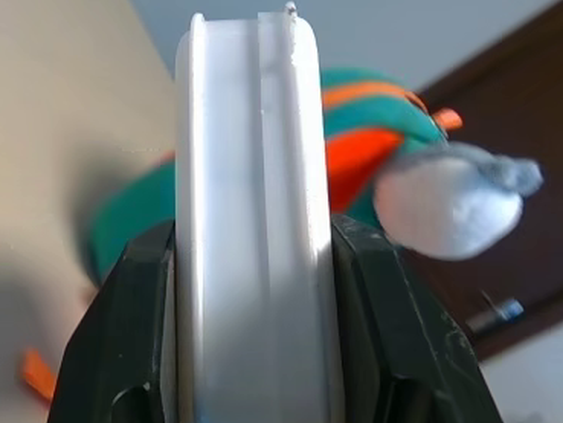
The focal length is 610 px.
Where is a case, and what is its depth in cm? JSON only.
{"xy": [255, 277], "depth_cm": 10.9}
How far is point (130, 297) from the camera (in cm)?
9.7
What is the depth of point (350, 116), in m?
0.385
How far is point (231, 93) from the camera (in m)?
0.120
